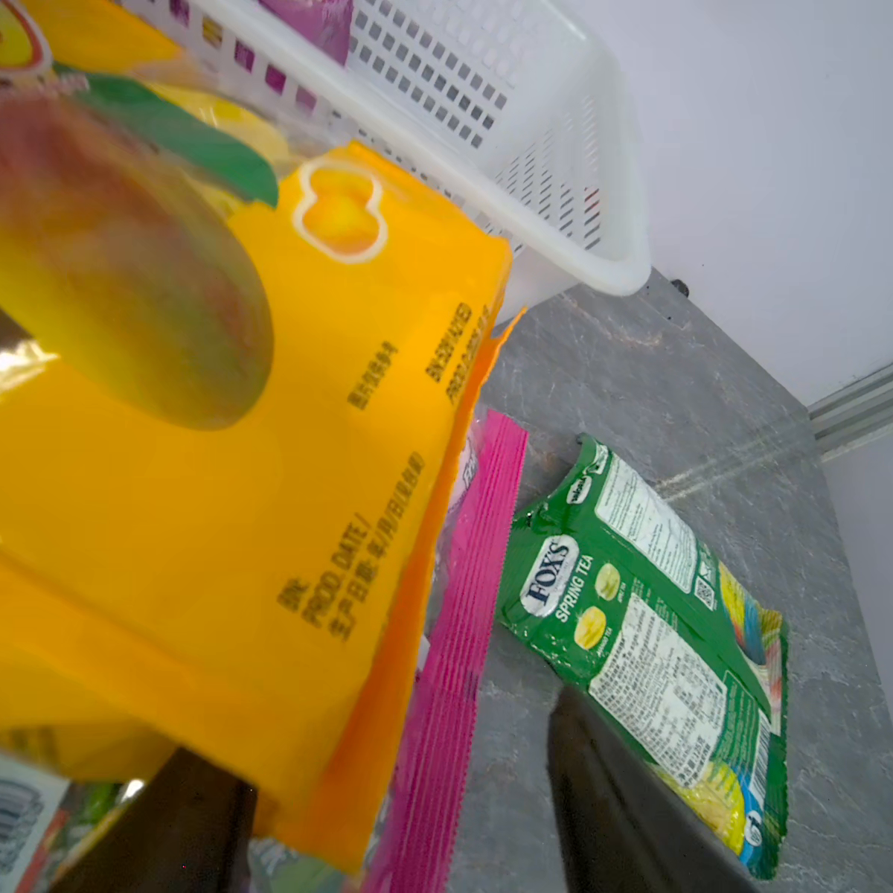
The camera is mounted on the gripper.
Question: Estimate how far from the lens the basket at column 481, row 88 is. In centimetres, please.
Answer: Around 35.3 centimeters.

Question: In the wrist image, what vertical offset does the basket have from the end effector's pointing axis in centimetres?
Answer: The basket is 13.5 centimeters up.

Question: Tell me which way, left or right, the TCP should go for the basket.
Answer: Right for the basket.

